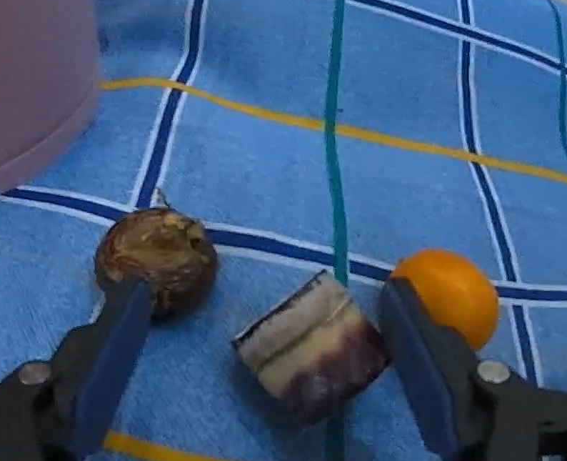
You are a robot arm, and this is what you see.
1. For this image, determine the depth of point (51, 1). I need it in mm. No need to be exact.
129 mm
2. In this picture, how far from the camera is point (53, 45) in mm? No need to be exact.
141 mm
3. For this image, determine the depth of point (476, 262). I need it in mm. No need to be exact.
173 mm
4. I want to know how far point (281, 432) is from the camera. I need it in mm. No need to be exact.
123 mm
